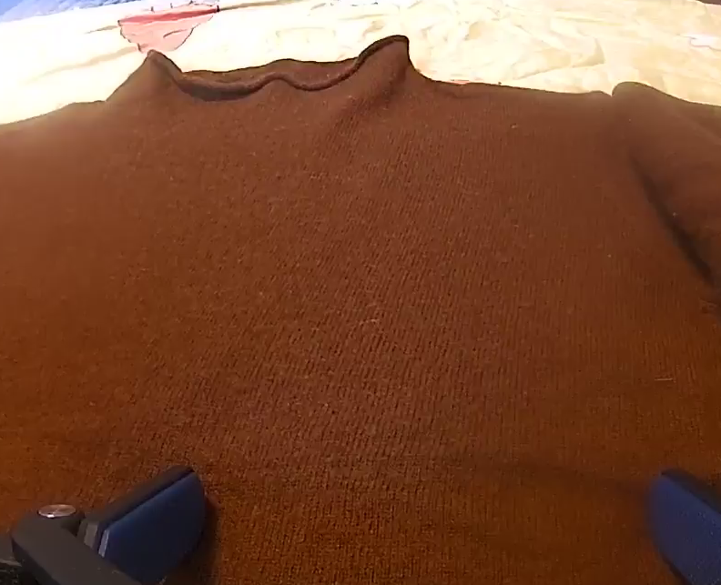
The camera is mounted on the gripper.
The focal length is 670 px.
Prompt: Quick sanity check: point column 258, row 55 more than 910 mm out from the camera?
Response: No

Prompt: Camera distance of point column 713, row 448 in millimeters?
Response: 146

Prompt: depth from camera for point column 55, row 91
(Unit: millimeters)
Response: 414

